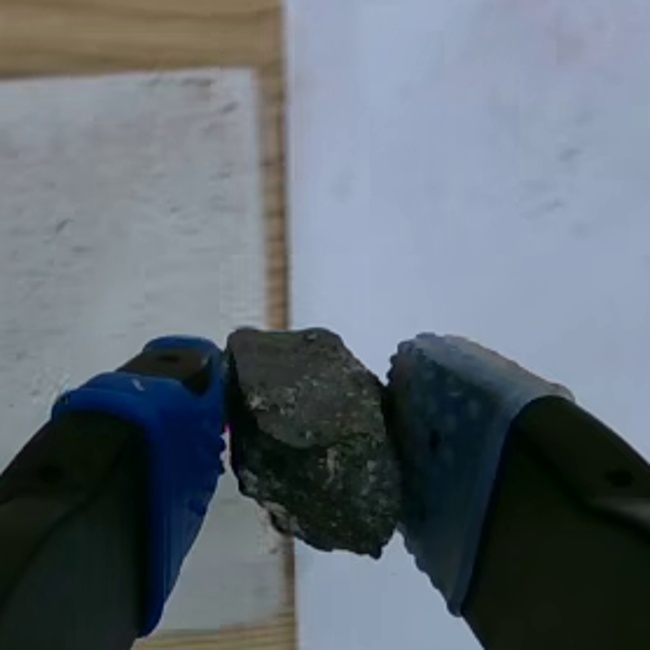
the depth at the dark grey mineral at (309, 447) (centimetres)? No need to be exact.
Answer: About 12 cm from the camera.
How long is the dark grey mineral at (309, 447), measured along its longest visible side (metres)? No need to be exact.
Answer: around 0.03 m
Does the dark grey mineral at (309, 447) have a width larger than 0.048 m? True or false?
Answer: False.
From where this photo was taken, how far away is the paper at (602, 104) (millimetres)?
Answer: Estimated at 161 mm.
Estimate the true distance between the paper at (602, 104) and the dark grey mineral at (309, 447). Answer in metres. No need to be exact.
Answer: Around 0.09 m.
